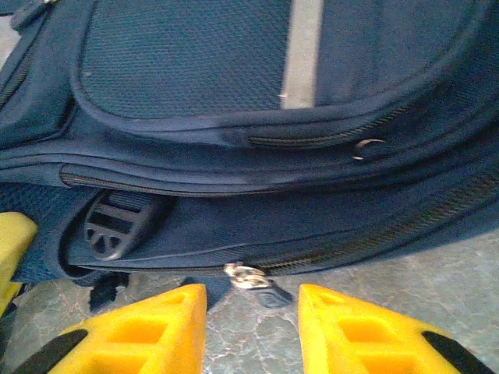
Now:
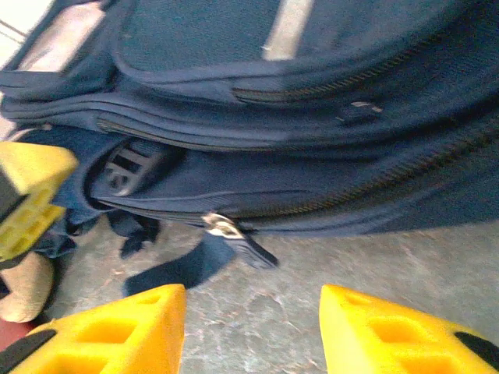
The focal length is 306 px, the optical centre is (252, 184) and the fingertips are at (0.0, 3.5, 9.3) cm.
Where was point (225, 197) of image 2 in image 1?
[246, 248]
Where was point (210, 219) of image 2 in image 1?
[234, 272]
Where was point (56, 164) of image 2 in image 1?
[17, 235]
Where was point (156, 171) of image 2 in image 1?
[149, 226]
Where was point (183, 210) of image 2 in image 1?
[197, 265]
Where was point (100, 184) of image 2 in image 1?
[79, 249]
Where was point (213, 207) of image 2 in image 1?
[235, 259]
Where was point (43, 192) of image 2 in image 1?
[5, 271]
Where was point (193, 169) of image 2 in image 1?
[192, 217]
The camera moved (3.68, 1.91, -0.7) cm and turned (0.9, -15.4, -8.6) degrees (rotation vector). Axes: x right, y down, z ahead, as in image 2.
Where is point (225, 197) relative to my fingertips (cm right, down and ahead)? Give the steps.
Match in image 1: (246, 248)
Lens distortion: small
Corrected for the turn = (246, 248) rotated by (-0.9, 15.4, 8.6) degrees = (319, 260)
Shift in x = 319 - 225 = 94 px
Pixels from centre = 319 - 252 = 67 px
Depth = (focal length * move right - pixels from centre * move ahead) / shift = (306 * 3.68 - 67 * (-0.7)) / 94 = (1126.08 - (-46.9)) / 94 = 1172.98 / 94 = 12.5 cm
Right of the camera = (x - centre x) * depth / focal length = (225 - 252) * 12.5 / 306 = -1.1 cm
Down from the camera = (y - centre y) * depth / focal length = (197 - 184) * 12.5 / 306 = 0.5 cm
From the fingertips = (right, down, depth) - fingertips = (-1.1, 0.5, 12.5) - (0.0, 3.5, 9.3) = (-1.1, -3.0, 3.2) cm
Between the fingers? no
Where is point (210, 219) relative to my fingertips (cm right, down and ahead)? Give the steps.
Match in image 1: (234, 272)
Lens distortion: small
Corrected for the turn = (234, 272) rotated by (-0.9, 15.4, 8.6) degrees = (303, 281)
Shift in x = 303 - 210 = 93 px
Pixels from centre = 303 - 252 = 51 px
Depth = (focal length * move right - pixels from centre * move ahead) / shift = (306 * 3.68 - 51 * (-0.7)) / 93 = (1126.08 - (-35.7)) / 93 = 1161.78 / 93 = 12.5 cm
Right of the camera = (x - centre x) * depth / focal length = (210 - 252) * 12.5 / 306 = -1.7 cm
Down from the camera = (y - centre y) * depth / focal length = (219 - 184) * 12.5 / 306 = 1.4 cm
From the fingertips = (right, down, depth) - fingertips = (-1.7, 1.4, 12.5) - (0.0, 3.5, 9.3) = (-1.7, -2.1, 3.2) cm
Between the fingers? no
